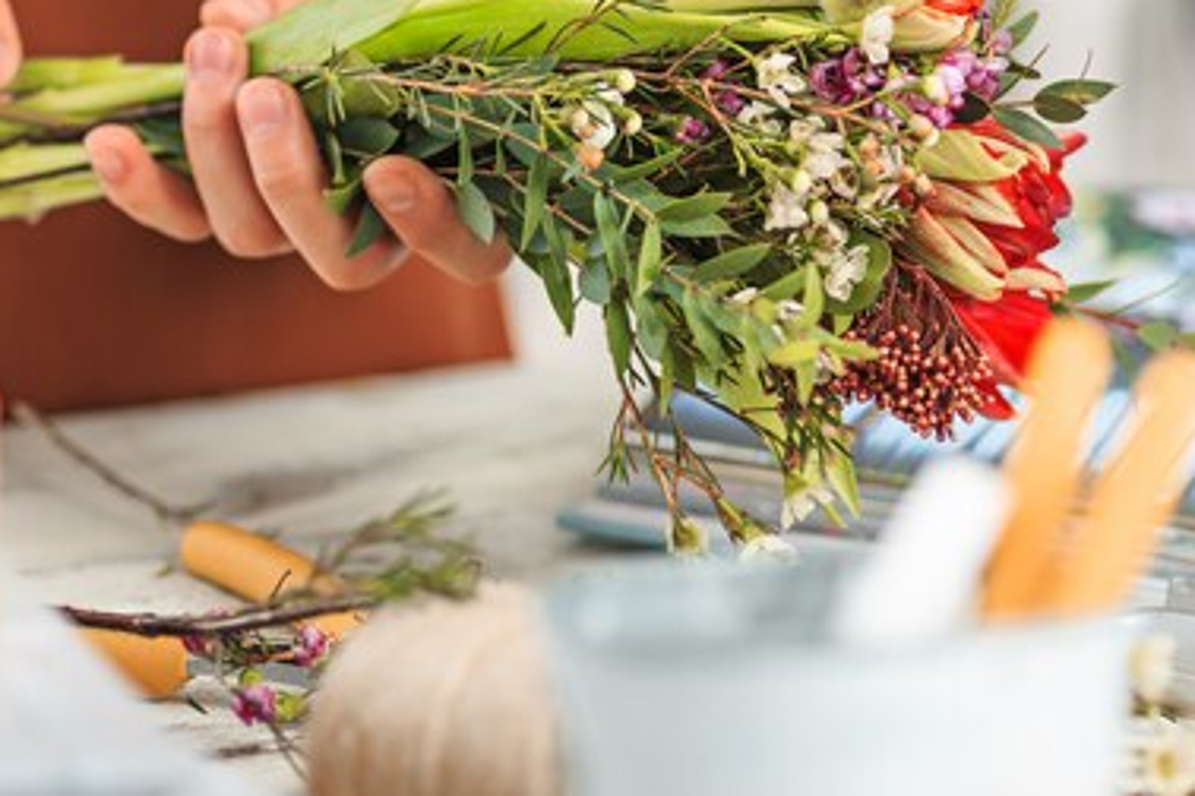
Q1. Estimate how far from the lens the spot at pixel (197, 680) is.
A1. 95.7 cm

Q2. Estimate how far from the lens the orange-handled tool at pixel (1047, 462) is.
A2. 76.6 cm

Q3. Estimate how far from the lens the bouquet of flowers is.
A3. 96.0 cm

Q4. Estimate how far from the lens the spot at pixel (1193, 645) is.
A4. 97.9 cm

Q5. Estimate how far from the lens the spot at pixel (864, 276) is.
A5. 95.4 cm

